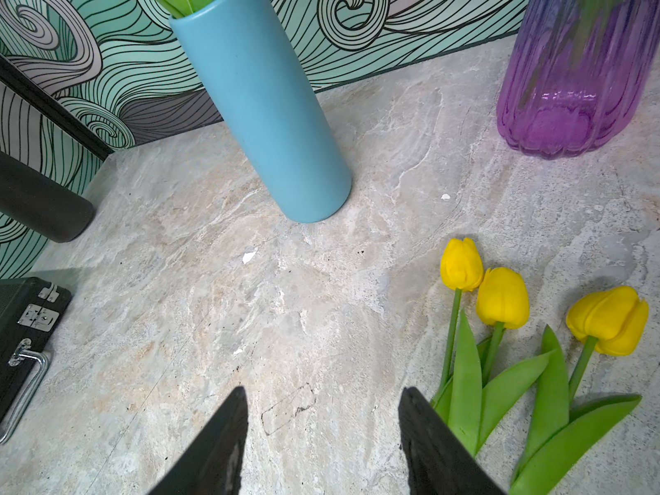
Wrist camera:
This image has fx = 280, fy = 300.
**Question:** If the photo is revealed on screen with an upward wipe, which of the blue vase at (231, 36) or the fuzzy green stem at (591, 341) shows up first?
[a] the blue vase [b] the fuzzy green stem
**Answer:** b

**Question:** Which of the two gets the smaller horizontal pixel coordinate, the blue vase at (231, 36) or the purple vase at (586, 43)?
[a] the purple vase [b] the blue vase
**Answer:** b

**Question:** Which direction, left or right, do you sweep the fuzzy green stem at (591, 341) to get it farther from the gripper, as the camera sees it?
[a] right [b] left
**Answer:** a

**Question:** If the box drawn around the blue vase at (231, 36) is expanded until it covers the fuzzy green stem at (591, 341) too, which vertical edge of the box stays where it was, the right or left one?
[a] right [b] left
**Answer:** b

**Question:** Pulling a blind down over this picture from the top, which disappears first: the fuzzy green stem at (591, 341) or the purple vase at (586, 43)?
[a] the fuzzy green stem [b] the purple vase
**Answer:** b

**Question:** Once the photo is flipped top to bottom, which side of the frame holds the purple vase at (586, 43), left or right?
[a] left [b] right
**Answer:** b

